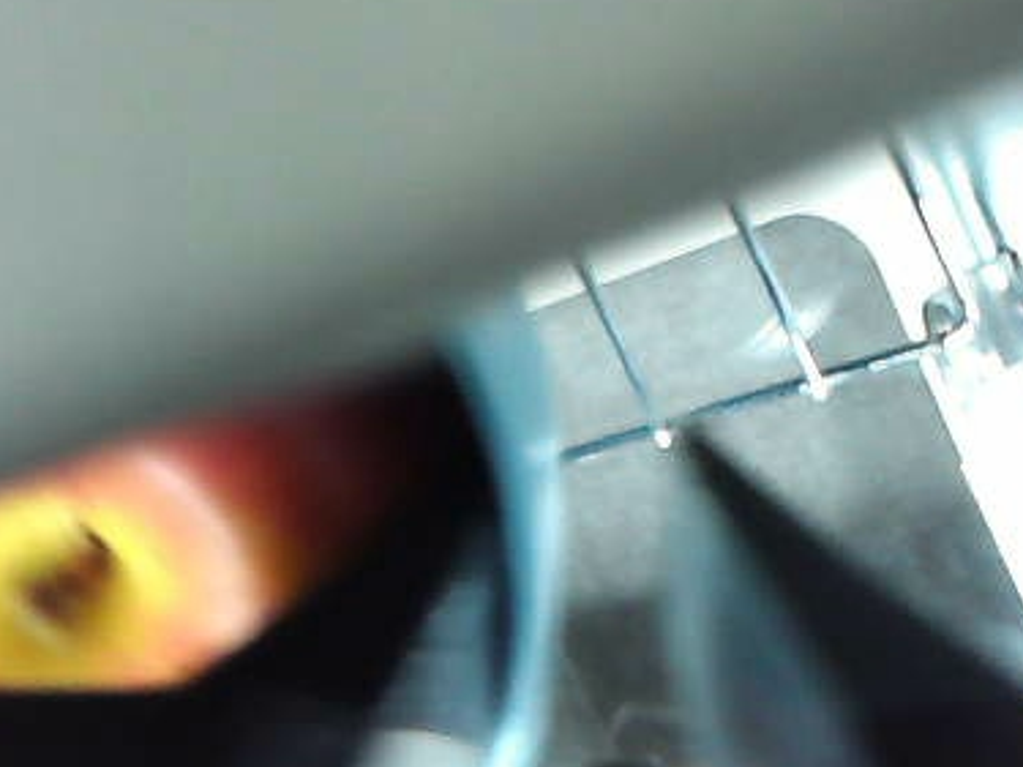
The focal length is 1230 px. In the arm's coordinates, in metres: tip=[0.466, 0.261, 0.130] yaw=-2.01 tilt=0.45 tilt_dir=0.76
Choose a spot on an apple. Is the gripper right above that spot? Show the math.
Apple: pixel (34, 571)
Spot straight below the gripper: (832, 248)
Error right in the image ≈ -0.025 m
Error up in the image ≈ 0.006 m (as if seen from straight overhead; perspective puts the point's pixel below the landing spot)
Image right, in the arm's axes = (cos(yaw), sin(yaw)) = (cos(-2.01), sin(-2.01)) = (-0.425, -0.905)
Image up, in the arm's axes = (-sin(yaw), cos(yaw)) = (0.905, -0.425)
Move = error right × image right + error up × image up = -0.025 × (-0.425, -0.905) + 0.006 × (0.905, -0.425) = (0.016, 0.020) m
New position = tip + move = (0.466, 0.261) + (0.016, 0.020) = (0.482, 0.281) m
Length of the move = √(0.016² + 0.020²) = 0.026 m
Lined up (within 0.02 m)? 0.026 ≥ 0.02, so no
